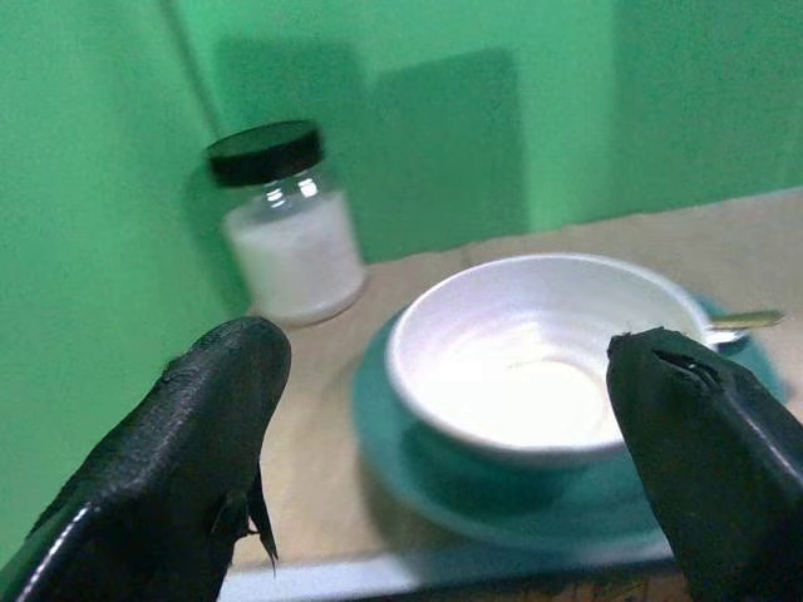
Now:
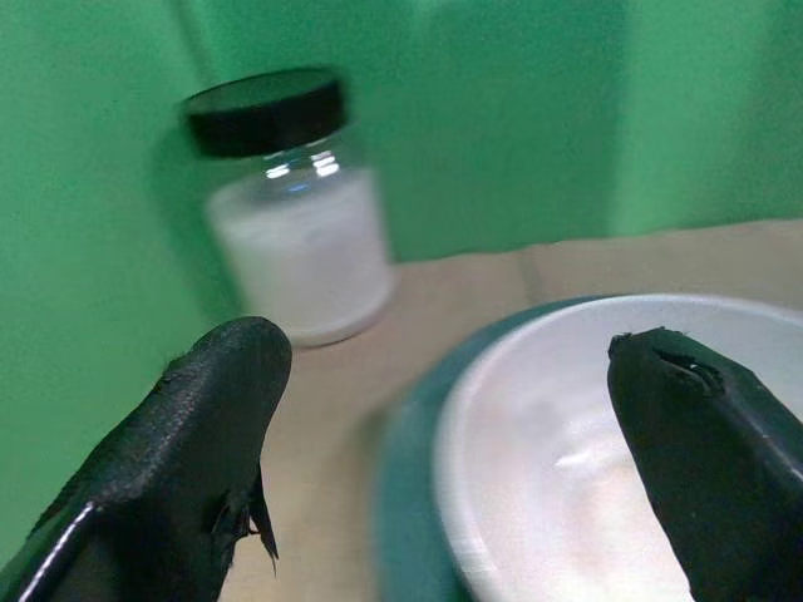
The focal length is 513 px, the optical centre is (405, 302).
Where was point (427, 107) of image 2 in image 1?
[380, 145]
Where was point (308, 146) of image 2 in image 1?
[295, 176]
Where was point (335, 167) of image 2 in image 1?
[315, 190]
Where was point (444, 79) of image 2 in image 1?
[391, 124]
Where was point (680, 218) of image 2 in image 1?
[577, 217]
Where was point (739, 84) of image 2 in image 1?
[601, 118]
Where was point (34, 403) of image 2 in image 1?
[118, 354]
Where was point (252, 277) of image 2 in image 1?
[258, 274]
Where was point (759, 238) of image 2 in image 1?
[634, 228]
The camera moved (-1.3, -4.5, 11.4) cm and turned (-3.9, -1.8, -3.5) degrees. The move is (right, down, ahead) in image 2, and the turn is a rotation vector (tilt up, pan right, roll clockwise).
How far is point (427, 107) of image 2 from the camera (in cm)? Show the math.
Same point in image 1: (380, 145)
Lens distortion: small
Corrected for the turn = (380, 145) rotated by (3.9, 1.8, 3.5) degrees = (407, 105)
Parallax in x = 407 - 427 = -20 px
Pixels from centre = 407 - 405 = 2 px
Depth = (focal length × move right - pixels from centre × move ahead) / parallax = (513 × (-1.3) - 2 × 11.4) / (-20) = (-666.9 - 22.8) / (-20) = -689.7 / (-20) = 34.5 cm
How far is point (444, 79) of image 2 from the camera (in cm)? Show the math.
Same point in image 1: (391, 124)
Lens distortion: small
Corrected for the turn = (391, 124) rotated by (3.9, 1.8, 3.5) degrees = (419, 84)
Parallax in x = 419 - 444 = -25 px
Pixels from centre = 419 - 405 = 14 px
Depth = (focal length × move right - pixels from centre × move ahead) / parallax = (513 × (-1.3) - 14 × 11.4) / (-25) = (-666.9 - 159.6) / (-25) = -826.5 / (-25) = 33.1 cm
